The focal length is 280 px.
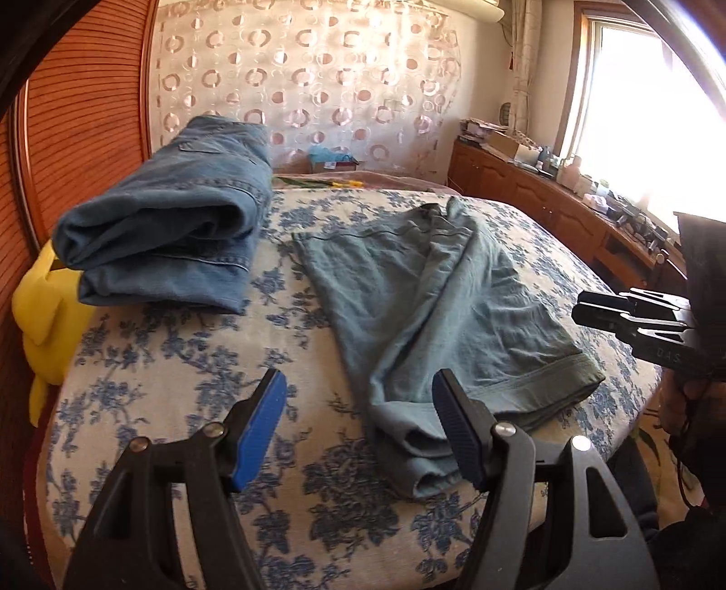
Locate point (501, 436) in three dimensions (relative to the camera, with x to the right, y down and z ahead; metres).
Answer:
(0.042, 0.040, 0.068)

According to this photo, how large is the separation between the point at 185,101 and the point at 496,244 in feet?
7.099

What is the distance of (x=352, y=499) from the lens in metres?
0.116

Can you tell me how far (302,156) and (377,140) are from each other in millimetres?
582

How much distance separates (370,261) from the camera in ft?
0.889

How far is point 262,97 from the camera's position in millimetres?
1458

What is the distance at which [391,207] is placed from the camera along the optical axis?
40.1 centimetres

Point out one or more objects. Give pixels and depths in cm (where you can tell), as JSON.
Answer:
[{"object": "wooden counter", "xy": [567, 218], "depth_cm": 114.5}, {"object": "yellow plush toy", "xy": [41, 318]}, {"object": "flowered bed", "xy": [191, 363], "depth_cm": 16.2}]

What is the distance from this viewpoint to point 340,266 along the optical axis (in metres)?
0.260

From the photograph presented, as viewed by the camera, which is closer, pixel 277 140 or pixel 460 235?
pixel 460 235

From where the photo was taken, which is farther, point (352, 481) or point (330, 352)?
point (330, 352)

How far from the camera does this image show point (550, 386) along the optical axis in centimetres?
16.4

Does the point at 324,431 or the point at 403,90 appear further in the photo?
the point at 403,90

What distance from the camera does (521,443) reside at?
64 mm

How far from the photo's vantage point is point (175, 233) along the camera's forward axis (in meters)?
0.148

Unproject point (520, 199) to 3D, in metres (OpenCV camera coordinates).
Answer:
(1.010, -0.644, 1.469)

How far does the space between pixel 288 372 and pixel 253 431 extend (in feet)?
0.310

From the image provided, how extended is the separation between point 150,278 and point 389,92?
2.154 meters
